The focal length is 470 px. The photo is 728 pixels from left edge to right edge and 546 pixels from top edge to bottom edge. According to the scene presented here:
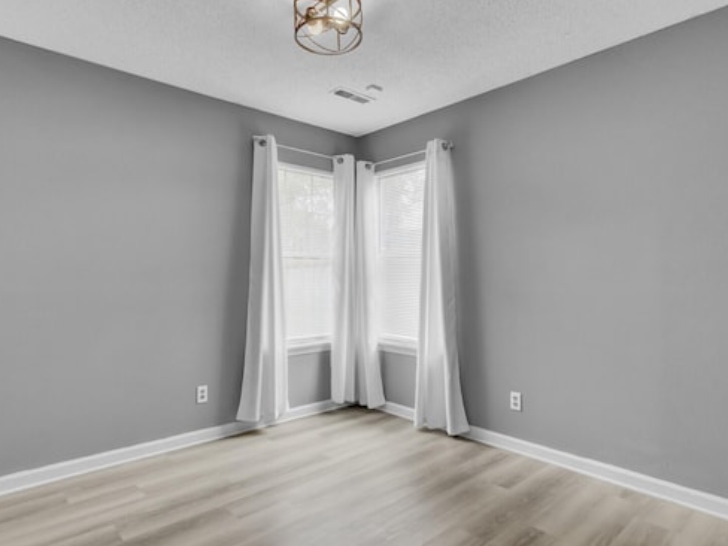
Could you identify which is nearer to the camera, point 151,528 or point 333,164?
point 151,528

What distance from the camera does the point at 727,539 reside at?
2.21 m

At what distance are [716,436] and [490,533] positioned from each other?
1335 mm

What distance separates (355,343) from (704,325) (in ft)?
8.95

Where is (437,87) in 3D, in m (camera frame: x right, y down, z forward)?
(0.55, -1.37, 3.51)

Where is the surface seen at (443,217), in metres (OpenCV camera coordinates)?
(0.64, -0.44, 3.75)

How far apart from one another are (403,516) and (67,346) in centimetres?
230

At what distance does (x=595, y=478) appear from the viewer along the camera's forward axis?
2895mm

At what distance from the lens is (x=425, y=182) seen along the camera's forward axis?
12.6 ft

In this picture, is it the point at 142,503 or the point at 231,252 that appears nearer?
the point at 142,503

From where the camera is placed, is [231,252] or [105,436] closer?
[105,436]

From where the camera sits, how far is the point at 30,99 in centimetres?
286

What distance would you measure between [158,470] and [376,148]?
3.27m

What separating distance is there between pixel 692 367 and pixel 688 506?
754 mm

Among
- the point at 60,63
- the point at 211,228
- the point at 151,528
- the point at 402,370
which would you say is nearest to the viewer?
the point at 151,528

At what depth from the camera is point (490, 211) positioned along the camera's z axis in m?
3.58

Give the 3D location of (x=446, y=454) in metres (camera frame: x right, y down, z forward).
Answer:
(0.59, 1.30, 3.31)

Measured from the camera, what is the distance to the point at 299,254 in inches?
166

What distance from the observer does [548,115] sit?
10.6ft

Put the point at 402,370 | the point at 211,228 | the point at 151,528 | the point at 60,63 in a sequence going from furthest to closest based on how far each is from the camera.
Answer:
the point at 402,370
the point at 211,228
the point at 60,63
the point at 151,528

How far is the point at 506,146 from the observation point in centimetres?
349

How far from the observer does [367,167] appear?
14.7 feet

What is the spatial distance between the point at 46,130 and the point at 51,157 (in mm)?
163
